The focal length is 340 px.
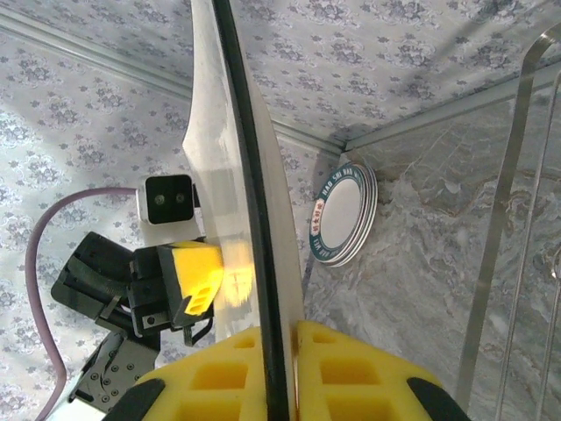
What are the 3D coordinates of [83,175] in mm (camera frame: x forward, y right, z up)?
(644, -375, 66)

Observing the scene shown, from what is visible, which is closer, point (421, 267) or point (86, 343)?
point (421, 267)

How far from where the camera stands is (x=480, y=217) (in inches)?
15.20

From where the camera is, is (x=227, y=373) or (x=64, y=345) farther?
(x=64, y=345)

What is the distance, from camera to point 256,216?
6.6cm

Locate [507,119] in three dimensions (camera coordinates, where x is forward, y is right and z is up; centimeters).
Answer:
(38.9, 25.9, 10.5)

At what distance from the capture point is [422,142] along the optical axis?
517 millimetres

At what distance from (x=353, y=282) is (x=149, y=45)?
1.754 feet

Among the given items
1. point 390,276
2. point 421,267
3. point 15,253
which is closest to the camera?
point 421,267

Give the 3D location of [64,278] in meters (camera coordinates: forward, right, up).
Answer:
(0.323, -0.207, -0.064)

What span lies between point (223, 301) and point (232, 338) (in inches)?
6.71

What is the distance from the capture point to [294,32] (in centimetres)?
44.5

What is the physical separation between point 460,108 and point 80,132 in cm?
65.1

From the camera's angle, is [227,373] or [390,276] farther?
[390,276]

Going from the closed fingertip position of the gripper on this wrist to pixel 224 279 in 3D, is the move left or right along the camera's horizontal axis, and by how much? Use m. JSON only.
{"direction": "left", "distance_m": 0.040}

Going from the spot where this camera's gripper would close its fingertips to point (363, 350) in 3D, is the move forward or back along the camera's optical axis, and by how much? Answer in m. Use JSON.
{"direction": "back", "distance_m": 0.020}

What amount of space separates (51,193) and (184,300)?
1.771 ft

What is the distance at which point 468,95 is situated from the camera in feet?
1.54

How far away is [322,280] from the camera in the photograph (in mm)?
685

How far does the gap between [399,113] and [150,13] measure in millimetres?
418

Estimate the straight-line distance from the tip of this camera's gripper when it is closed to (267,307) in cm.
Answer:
3.4

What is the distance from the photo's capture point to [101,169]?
2.147 ft

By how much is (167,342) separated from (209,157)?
58.5 cm

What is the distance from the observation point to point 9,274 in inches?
23.68

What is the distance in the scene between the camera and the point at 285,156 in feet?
2.56

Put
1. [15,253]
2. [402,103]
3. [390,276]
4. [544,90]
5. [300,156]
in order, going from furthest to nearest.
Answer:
[300,156]
[15,253]
[402,103]
[390,276]
[544,90]

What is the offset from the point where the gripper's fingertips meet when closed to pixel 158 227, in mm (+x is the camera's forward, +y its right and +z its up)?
(199, -107, 21)
